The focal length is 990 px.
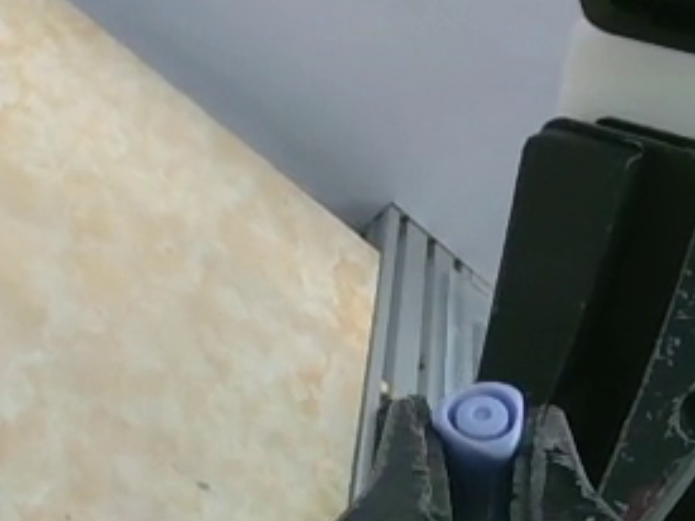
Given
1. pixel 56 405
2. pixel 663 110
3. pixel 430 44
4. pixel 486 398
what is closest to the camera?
pixel 486 398

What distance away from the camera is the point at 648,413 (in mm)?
170

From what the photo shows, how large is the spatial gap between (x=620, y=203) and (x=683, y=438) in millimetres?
45

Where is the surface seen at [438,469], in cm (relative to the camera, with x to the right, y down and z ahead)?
(1.1, 2.4, 11.3)

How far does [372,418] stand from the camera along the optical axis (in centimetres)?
60.3

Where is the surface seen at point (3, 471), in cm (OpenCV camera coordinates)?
(-13.5, 8.4, 41.0)

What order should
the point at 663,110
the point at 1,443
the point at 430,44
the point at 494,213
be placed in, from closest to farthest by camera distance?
the point at 663,110, the point at 1,443, the point at 430,44, the point at 494,213

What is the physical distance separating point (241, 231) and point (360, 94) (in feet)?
0.535

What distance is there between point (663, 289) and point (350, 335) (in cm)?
46.4

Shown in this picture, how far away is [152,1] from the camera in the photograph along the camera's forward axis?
69.7cm

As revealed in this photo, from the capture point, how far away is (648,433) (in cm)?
16.9

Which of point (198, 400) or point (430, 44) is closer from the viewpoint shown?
point (198, 400)

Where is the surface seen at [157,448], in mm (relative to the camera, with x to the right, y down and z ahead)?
(-87, 88, 472)

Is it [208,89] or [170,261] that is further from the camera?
[208,89]

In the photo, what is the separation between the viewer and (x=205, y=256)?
58.6 centimetres

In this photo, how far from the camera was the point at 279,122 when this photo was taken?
74.4cm

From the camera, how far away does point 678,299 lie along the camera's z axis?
6.77 inches

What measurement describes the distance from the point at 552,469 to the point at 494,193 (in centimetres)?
67.4

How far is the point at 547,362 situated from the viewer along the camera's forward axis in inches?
7.18

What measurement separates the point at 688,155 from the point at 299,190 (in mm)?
534

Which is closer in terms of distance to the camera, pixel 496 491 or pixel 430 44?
pixel 496 491

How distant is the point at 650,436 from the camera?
0.168 meters

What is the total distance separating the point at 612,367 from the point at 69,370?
1.085ft
